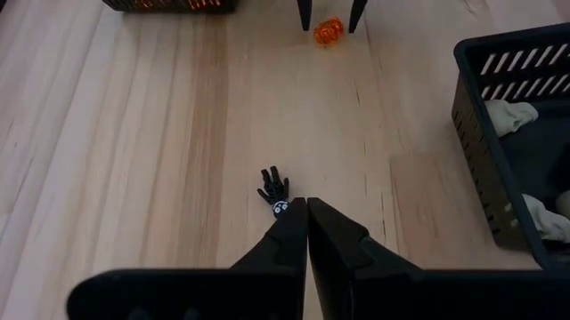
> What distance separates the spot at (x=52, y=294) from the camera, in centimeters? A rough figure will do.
18 cm.
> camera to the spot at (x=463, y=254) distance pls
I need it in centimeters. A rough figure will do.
16 cm.
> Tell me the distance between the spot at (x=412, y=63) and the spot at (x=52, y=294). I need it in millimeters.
289 mm.
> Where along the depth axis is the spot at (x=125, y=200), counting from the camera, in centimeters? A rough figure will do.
20 cm.
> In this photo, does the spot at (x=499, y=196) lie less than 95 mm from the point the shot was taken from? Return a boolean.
False
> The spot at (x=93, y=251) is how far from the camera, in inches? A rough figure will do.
7 in.
